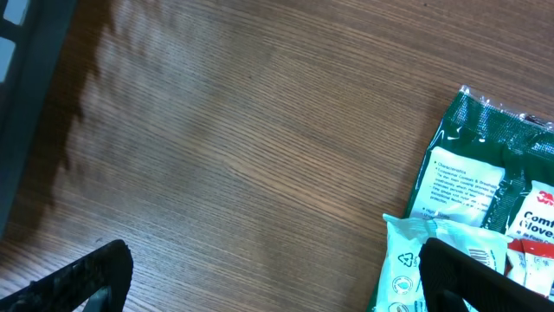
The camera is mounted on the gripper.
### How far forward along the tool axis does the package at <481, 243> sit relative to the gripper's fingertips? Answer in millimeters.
73 millimetres

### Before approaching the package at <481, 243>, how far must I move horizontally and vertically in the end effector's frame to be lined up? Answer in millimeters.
right by 138 millimetres, down by 63 millimetres

